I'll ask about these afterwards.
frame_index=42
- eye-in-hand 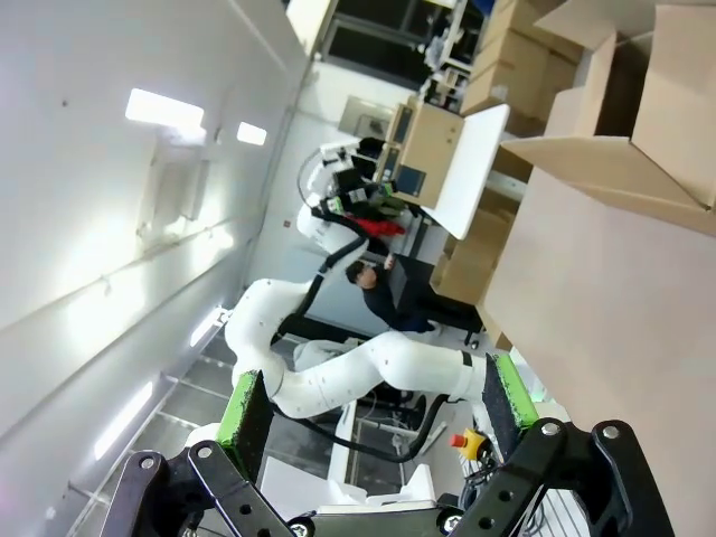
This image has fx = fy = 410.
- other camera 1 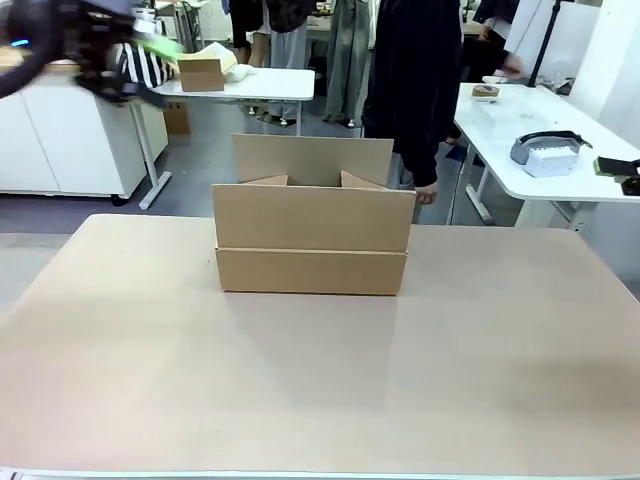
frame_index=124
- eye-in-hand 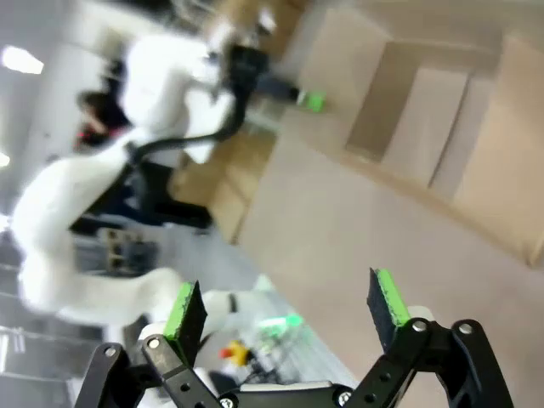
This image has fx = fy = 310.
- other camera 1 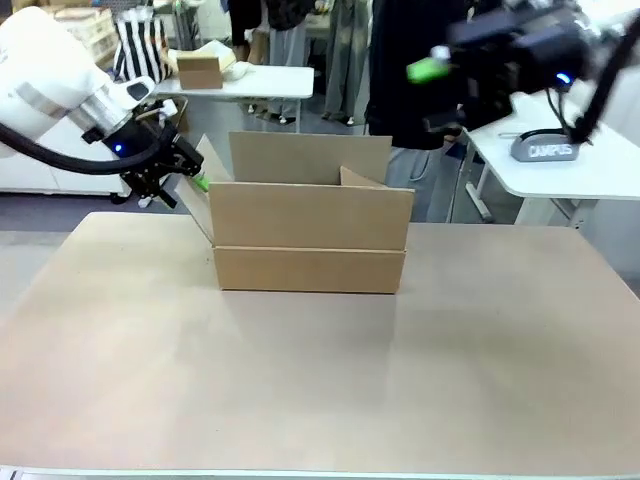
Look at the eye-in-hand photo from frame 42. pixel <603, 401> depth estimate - 0.49 m
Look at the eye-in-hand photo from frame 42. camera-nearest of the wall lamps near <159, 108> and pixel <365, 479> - the wall lamps near <159, 108>
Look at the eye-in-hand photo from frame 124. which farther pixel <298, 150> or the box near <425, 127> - pixel <298, 150>
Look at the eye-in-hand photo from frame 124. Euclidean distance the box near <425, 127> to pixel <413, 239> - 0.20 m
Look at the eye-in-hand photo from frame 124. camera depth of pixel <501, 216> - 0.28 m
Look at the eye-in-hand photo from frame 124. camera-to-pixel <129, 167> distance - 0.54 m
